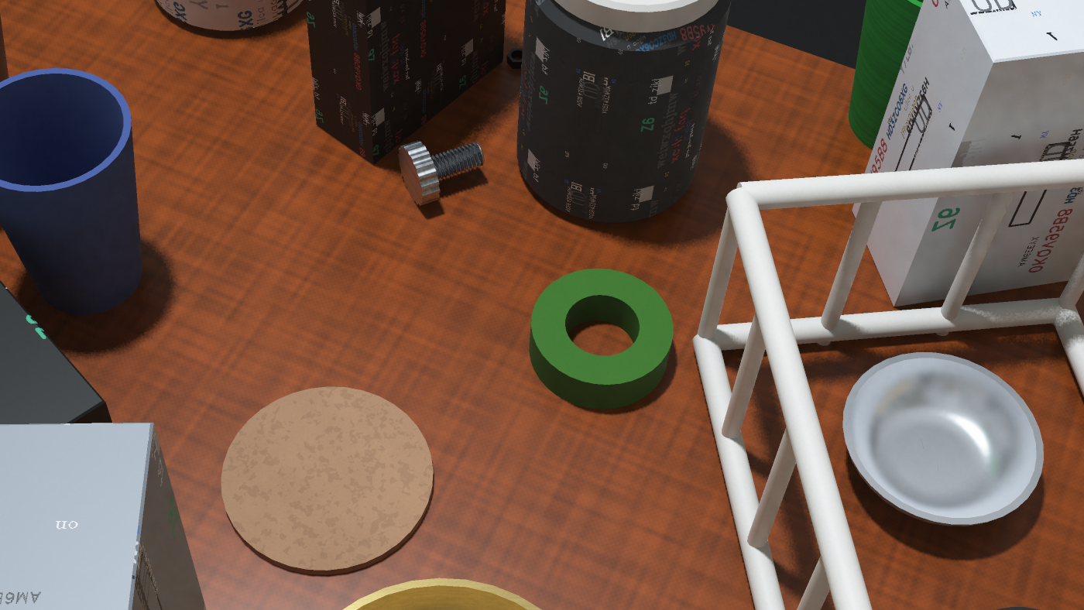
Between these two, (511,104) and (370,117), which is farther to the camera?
(511,104)

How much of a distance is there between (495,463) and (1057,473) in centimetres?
23.7

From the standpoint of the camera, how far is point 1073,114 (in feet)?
1.989

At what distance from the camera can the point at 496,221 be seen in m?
0.711

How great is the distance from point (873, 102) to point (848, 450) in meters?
0.189

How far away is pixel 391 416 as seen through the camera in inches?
25.23

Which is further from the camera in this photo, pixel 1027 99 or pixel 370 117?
pixel 370 117

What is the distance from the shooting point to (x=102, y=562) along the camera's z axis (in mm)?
403

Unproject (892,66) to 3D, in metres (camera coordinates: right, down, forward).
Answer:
(0.160, -0.109, 0.699)

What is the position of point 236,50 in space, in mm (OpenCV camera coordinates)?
(-153, -127, 767)

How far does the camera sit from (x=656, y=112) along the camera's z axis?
0.651 m

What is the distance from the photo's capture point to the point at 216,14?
2.485 feet

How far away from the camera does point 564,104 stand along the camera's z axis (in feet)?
2.149

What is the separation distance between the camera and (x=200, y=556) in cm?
60.2

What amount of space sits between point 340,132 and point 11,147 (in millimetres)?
156

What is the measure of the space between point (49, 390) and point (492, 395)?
186 mm

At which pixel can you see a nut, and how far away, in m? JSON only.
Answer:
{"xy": [512, 55], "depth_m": 0.772}

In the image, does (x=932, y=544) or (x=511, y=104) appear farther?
(x=511, y=104)

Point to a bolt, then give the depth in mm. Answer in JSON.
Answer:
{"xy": [434, 168], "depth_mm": 695}
